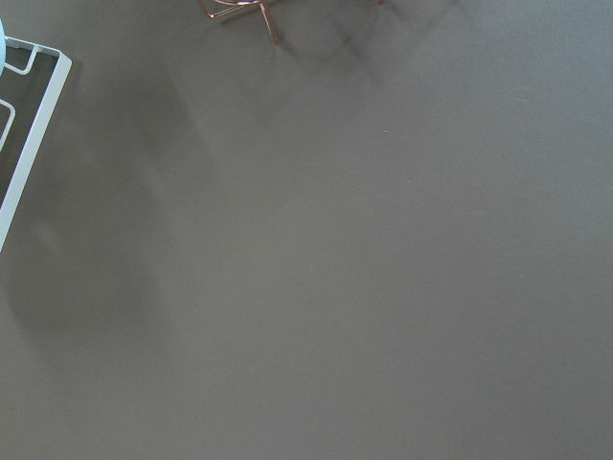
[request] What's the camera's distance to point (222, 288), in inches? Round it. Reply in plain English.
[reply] Estimated at 13 in.
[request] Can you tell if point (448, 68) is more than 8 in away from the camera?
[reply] Yes
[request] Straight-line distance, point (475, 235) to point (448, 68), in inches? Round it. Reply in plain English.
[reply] It comes to 5 in.
